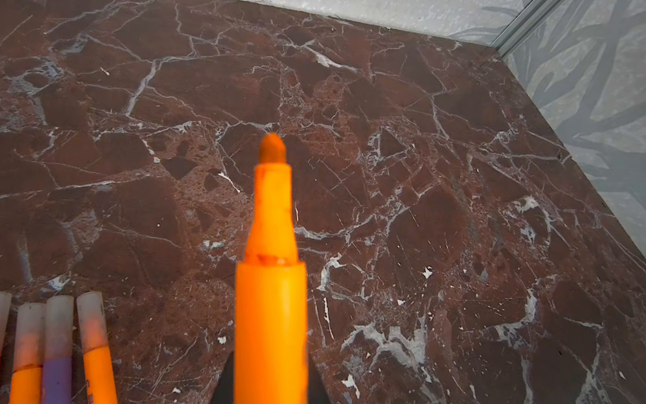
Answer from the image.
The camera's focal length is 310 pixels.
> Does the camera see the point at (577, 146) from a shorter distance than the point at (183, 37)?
No
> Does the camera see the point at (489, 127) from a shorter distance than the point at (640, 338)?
No
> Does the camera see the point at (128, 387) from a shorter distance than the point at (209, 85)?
Yes
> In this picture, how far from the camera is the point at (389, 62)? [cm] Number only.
51.1
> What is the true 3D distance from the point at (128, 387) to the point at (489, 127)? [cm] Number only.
56.7
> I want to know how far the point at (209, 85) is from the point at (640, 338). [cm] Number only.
57.9
